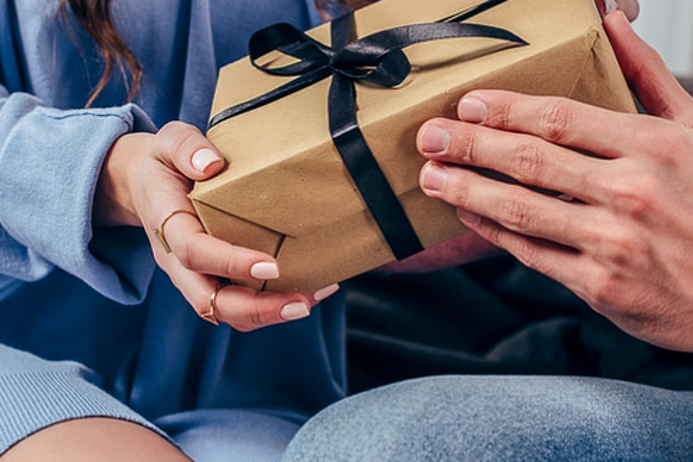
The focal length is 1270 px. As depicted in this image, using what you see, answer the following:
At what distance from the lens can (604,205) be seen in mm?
733

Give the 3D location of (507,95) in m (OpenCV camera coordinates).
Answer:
(0.09, -0.08, 0.74)

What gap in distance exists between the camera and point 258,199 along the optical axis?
0.77m

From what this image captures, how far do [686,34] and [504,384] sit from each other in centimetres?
440

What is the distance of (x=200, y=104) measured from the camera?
114 cm

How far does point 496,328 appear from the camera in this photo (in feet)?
4.98

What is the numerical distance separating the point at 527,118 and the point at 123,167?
1.05 feet

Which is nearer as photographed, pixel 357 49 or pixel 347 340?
pixel 357 49

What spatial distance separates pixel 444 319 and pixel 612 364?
0.71ft

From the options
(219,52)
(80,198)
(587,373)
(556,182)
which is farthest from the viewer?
(587,373)

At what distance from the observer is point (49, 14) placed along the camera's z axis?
3.57 ft

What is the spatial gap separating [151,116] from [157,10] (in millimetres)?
95

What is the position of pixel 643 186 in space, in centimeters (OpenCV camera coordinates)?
(17, -2, 72)

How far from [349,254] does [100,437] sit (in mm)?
226

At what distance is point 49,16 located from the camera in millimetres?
1087

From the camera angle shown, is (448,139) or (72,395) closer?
(448,139)

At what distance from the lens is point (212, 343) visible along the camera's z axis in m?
1.15

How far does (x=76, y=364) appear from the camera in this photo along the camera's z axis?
1.04 meters

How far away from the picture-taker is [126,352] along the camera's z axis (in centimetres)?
115

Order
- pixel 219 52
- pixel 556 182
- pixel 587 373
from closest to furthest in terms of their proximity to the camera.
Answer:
pixel 556 182
pixel 219 52
pixel 587 373

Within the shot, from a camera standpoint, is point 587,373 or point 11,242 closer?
point 11,242

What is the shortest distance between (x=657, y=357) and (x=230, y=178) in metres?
0.82

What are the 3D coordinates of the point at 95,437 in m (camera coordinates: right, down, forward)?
(-0.17, 0.14, 0.90)
